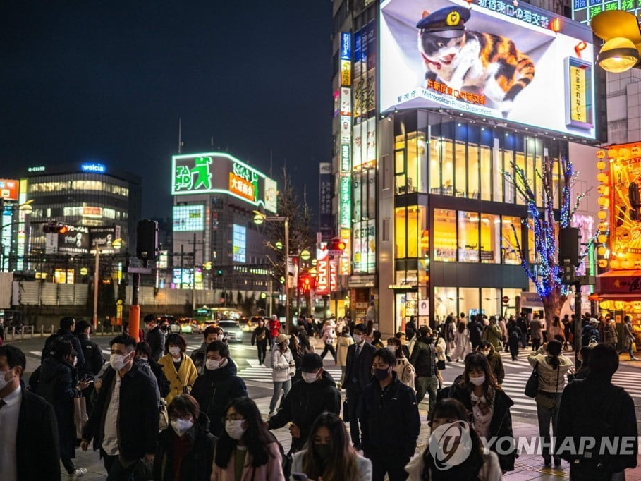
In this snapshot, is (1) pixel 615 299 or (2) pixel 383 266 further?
(2) pixel 383 266

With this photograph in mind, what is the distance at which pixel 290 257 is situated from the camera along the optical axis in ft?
131

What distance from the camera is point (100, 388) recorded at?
6679mm

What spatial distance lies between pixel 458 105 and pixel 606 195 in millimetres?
17065

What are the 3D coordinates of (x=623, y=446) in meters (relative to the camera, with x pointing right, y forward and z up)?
(2.47, 5.38, -1.68)

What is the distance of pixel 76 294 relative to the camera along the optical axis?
217 ft

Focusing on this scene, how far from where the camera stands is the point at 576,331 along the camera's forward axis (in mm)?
13085

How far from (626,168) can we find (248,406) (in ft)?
94.4

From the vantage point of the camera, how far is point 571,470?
19.0ft

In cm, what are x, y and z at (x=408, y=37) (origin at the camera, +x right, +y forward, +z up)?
(603, 4510, 1391)

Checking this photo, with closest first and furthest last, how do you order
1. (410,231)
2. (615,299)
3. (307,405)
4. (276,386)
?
(307,405), (276,386), (615,299), (410,231)

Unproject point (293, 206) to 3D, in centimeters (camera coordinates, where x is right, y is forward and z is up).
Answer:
(-213, 5267, 273)

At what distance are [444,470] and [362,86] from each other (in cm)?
4619

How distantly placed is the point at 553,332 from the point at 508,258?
17.2 m

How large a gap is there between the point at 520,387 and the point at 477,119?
31.3 m

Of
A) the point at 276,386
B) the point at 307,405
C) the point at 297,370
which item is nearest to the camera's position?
the point at 307,405

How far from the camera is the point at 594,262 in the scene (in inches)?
1922

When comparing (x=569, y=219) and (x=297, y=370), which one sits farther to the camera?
(x=569, y=219)

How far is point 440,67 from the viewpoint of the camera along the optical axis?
45460 millimetres

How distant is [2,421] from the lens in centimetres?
455

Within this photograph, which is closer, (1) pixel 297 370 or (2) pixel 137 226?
(1) pixel 297 370

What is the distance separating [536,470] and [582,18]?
53029mm

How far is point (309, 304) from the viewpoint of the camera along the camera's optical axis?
170 ft
